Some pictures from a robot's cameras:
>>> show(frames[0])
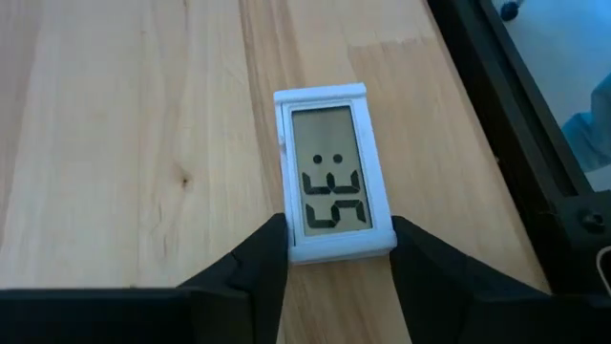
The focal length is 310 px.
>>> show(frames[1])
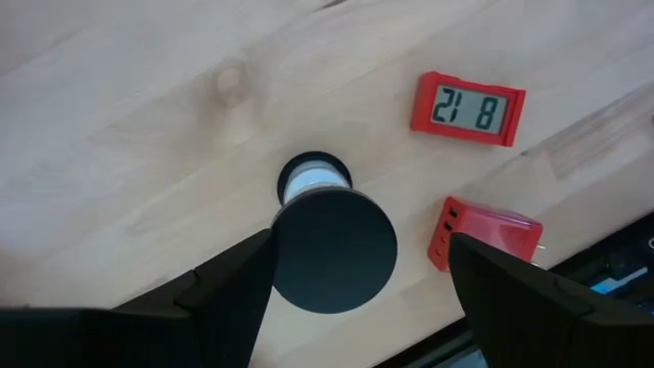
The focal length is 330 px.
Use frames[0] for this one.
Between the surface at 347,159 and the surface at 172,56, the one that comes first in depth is the surface at 347,159.
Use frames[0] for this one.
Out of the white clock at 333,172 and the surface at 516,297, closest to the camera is the surface at 516,297.
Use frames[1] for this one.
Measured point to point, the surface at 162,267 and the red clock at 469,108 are 21.3 centimeters apart.
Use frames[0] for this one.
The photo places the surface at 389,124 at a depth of 11.8 centimeters.
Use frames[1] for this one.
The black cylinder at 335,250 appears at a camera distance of 11.1 centimeters.
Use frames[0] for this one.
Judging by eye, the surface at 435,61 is 12.8 centimeters from the camera.
